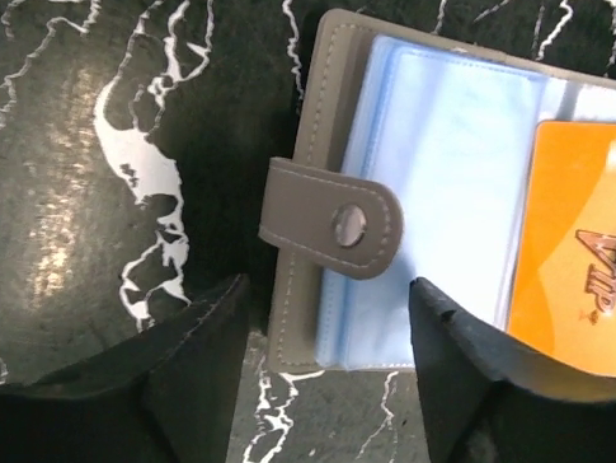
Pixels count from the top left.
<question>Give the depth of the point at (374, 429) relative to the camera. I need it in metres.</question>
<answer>0.178 m</answer>
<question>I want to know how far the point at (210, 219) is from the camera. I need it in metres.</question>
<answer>0.146 m</answer>
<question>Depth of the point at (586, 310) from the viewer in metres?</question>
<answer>0.161 m</answer>
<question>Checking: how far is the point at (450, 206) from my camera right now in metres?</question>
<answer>0.148 m</answer>
